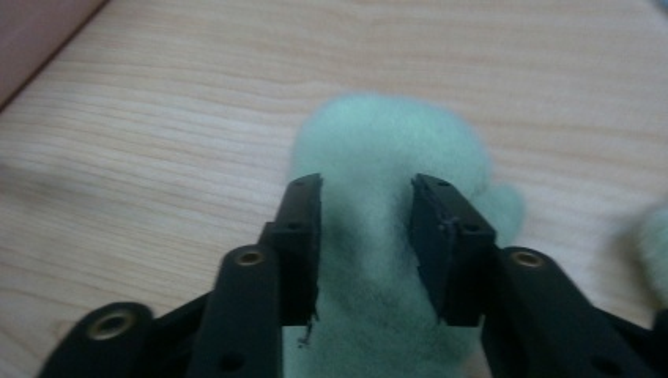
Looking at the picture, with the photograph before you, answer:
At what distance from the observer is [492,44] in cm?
16.4

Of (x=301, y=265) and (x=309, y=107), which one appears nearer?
(x=301, y=265)

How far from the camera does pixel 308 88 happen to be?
163 mm

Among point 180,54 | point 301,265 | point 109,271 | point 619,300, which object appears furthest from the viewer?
point 180,54

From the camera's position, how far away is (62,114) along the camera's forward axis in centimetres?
17.4

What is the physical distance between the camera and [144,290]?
0.405 feet

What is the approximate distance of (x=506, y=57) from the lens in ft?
0.523

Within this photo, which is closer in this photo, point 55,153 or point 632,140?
point 632,140

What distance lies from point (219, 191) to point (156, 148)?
42mm

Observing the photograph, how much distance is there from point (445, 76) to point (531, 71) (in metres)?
0.038

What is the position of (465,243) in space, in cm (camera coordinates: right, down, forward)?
(2.8, 1.2, 7.2)

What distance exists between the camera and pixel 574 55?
0.155m

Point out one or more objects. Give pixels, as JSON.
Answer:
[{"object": "green mitten", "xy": [394, 158]}]

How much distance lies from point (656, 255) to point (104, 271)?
0.189m

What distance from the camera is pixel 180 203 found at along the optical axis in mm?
140

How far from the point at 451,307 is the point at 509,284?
0.66 inches

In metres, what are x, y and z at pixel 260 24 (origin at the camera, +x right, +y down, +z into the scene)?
(-0.041, -0.092, 0.191)

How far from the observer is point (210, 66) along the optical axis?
0.585ft
